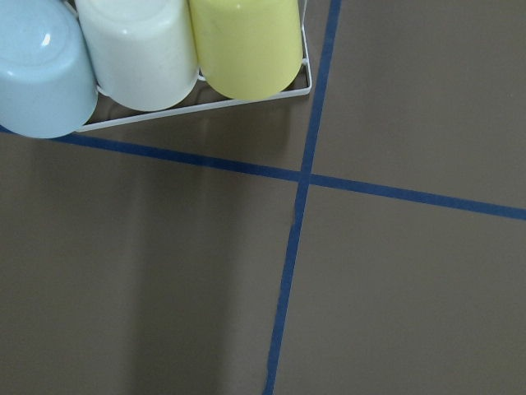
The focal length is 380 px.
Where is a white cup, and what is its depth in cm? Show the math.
Pixel: (139, 50)
Endpoints: (90, 60), (194, 42)
Apparent size = √((194 − 90)² + (60 − 42)²) = 106 px
Actual size ≈ 6.3 cm
Distance from the camera = focal length × actual size / apparent size = 380 × 6.3 / 106 = 22.6 cm
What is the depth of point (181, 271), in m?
0.357
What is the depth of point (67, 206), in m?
0.361
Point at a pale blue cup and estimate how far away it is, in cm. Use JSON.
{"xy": [42, 75], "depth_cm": 20.5}
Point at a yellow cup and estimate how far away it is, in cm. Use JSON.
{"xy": [246, 42], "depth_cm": 22.0}
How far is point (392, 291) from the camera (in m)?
0.351
